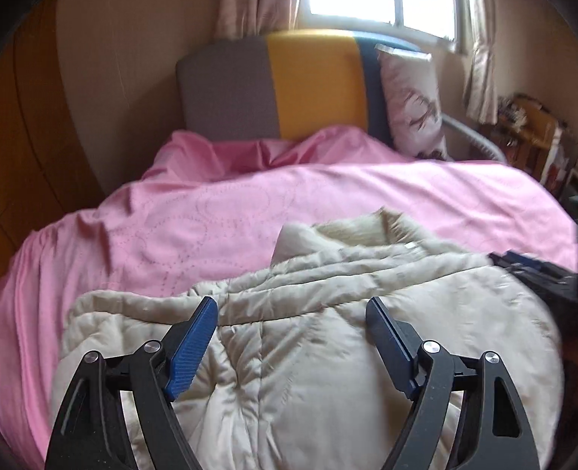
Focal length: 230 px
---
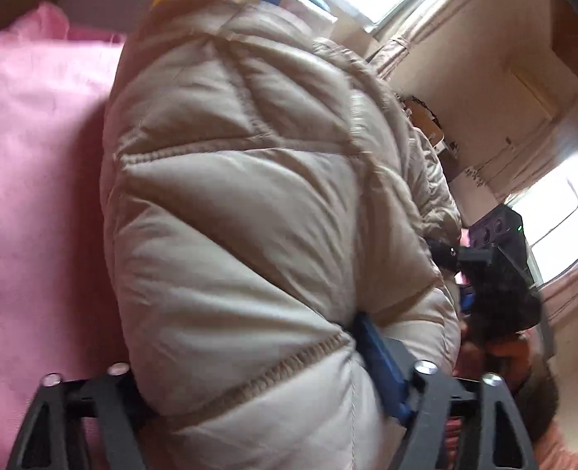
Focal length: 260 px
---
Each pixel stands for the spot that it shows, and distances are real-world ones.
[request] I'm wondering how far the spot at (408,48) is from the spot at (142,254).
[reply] Close to 1.974m.
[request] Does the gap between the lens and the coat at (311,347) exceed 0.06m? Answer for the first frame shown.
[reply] Yes
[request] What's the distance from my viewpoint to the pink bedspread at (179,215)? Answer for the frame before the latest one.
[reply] Somewhere near 0.325m.
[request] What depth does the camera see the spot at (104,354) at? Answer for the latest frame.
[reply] Estimated at 0.098m.
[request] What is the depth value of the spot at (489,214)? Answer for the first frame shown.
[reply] The depth is 0.285m.
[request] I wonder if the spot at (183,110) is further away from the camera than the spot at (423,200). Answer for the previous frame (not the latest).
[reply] Yes
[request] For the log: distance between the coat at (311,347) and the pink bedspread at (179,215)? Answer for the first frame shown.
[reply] I get 0.288m.
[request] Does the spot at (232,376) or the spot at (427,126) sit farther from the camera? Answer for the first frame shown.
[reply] The spot at (427,126), it's more distant.
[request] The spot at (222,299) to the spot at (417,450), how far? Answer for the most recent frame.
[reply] The distance is about 0.066m.
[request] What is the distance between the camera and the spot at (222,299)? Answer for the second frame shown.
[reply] 0.064m, roughly.
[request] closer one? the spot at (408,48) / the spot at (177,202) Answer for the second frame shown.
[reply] The spot at (177,202) is closest.
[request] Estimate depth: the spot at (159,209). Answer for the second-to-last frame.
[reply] I'd estimate 0.342m.
